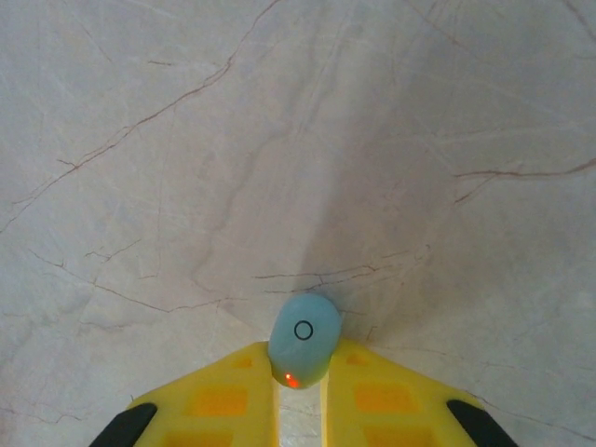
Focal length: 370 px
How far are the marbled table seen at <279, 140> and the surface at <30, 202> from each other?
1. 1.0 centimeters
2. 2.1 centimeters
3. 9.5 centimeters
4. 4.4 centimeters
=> 3
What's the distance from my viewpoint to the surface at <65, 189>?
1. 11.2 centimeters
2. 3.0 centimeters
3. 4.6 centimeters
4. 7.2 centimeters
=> 1
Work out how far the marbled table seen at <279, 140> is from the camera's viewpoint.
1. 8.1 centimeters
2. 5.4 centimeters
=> 1
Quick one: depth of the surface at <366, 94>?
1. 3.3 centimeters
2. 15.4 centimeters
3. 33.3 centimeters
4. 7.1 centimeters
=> 4
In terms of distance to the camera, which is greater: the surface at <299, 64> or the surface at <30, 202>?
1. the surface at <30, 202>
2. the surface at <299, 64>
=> 1
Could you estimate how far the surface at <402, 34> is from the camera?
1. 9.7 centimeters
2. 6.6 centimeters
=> 2
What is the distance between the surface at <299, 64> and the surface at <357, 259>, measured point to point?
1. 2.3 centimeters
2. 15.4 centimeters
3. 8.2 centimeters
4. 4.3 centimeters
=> 4
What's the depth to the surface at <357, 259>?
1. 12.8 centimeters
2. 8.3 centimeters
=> 2
